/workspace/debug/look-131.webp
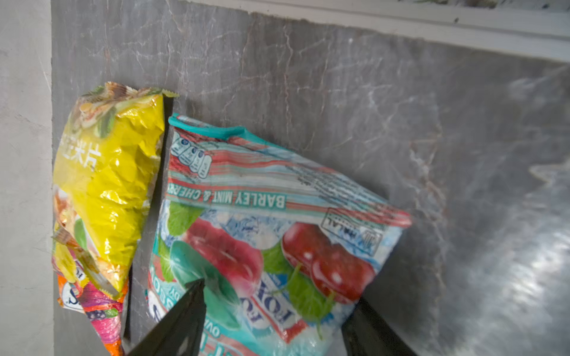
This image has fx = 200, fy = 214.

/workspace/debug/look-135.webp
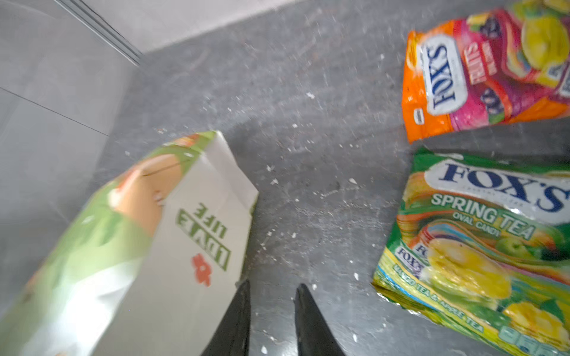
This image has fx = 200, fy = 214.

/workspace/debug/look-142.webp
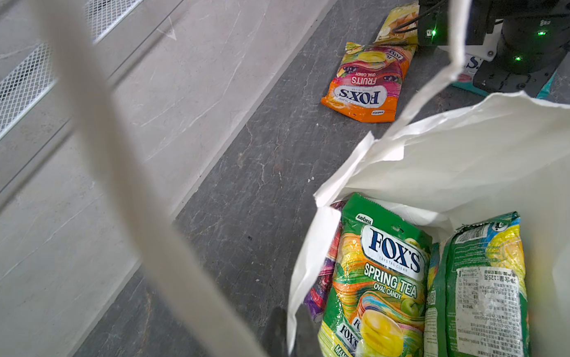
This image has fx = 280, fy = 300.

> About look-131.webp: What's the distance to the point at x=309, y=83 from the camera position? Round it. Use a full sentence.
In camera coordinates, the point at x=309, y=83 has a depth of 10 cm.
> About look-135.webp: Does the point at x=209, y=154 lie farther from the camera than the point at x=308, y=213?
no
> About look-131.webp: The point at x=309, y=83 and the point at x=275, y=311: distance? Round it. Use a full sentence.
Measured in 3D, the distance from the point at x=309, y=83 to the point at x=275, y=311 is 10 cm.
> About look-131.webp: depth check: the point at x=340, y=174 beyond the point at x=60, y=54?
no
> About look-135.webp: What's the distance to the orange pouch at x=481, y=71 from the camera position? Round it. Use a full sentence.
The orange pouch at x=481, y=71 lies at roughly 20 cm from the camera.
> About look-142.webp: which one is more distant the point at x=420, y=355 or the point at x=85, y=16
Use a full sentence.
Of the point at x=420, y=355 and the point at x=85, y=16, the one sitting further away is the point at x=85, y=16.
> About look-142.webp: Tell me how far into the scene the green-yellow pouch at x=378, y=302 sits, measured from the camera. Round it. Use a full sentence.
From the lens, the green-yellow pouch at x=378, y=302 is about 23 cm away.
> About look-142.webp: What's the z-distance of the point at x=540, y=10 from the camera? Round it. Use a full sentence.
Relative to the camera, the point at x=540, y=10 sits at a depth of 21 cm.
